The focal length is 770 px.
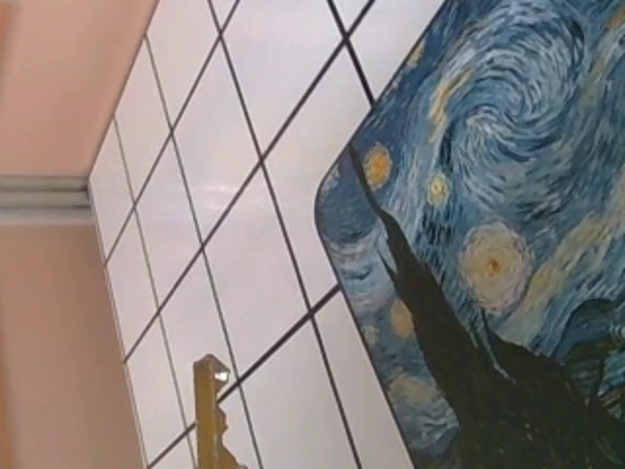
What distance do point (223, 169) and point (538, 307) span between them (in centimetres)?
33.5

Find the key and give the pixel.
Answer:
(208,428)

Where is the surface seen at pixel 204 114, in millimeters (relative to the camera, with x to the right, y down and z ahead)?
(-75, -81, 527)

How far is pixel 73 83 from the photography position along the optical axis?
2.281ft

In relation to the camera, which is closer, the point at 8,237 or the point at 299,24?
the point at 299,24

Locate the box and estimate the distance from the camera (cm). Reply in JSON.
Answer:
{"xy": [616, 178], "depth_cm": 17.5}

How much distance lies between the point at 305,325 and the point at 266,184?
88mm

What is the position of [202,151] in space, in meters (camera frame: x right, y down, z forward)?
(-0.077, -0.057, 0.531)

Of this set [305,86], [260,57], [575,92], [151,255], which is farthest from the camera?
[151,255]

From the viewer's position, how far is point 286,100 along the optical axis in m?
0.434

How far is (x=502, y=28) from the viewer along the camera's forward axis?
0.656 ft

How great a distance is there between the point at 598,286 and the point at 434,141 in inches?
2.50

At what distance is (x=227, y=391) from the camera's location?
0.500 metres

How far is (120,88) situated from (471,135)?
0.526 metres

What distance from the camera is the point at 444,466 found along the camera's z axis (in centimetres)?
21.9

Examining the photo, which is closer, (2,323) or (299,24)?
(299,24)

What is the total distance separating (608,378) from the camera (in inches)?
6.92

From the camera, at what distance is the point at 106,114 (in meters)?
0.712

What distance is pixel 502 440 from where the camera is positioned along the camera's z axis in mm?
201
